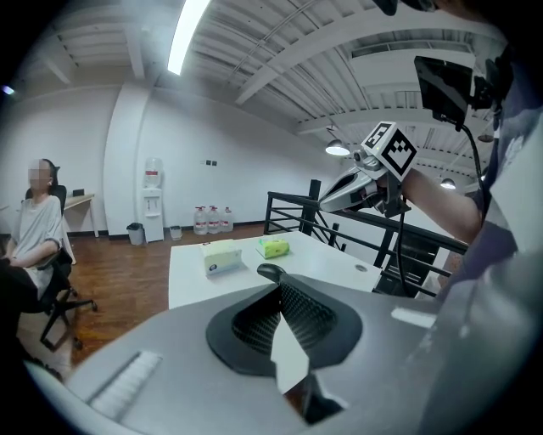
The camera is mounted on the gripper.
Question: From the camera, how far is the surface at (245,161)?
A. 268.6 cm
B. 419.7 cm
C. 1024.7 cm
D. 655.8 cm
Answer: A. 268.6 cm

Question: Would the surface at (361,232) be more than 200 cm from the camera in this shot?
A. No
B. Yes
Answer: B. Yes

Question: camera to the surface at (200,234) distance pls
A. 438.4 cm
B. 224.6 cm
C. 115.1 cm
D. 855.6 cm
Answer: B. 224.6 cm

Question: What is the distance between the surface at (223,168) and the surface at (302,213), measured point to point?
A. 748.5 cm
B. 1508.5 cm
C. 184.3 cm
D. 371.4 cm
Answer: C. 184.3 cm

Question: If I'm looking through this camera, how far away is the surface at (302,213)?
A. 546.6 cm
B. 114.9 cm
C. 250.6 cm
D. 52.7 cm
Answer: C. 250.6 cm

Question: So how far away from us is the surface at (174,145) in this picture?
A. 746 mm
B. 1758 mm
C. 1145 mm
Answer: B. 1758 mm

